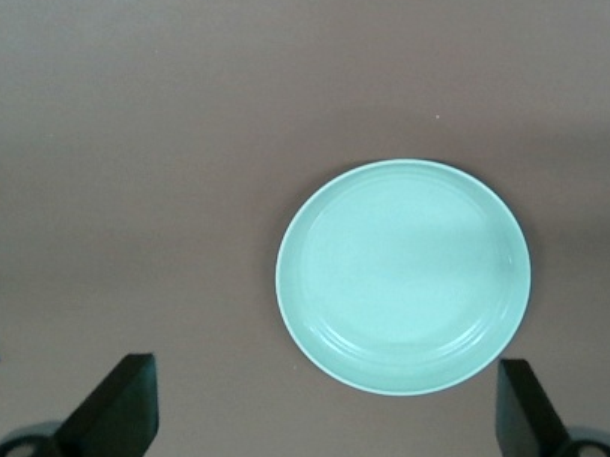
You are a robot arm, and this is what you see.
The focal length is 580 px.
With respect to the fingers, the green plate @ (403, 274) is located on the right.
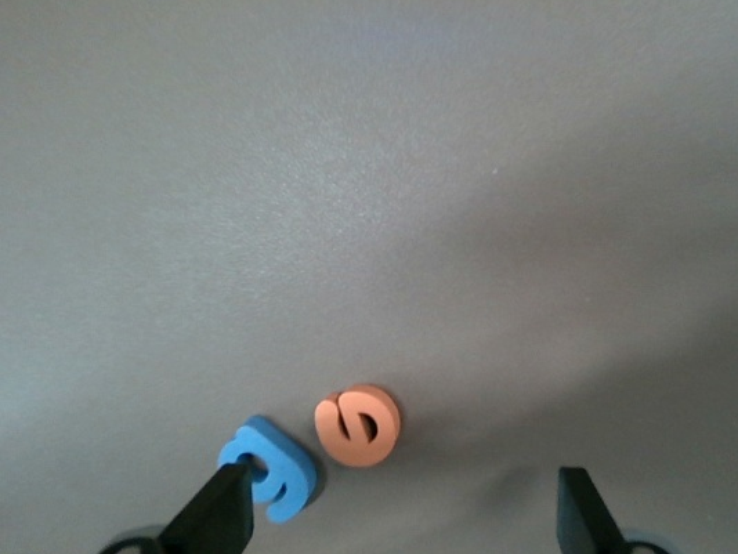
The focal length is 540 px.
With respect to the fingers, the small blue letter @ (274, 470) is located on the left.
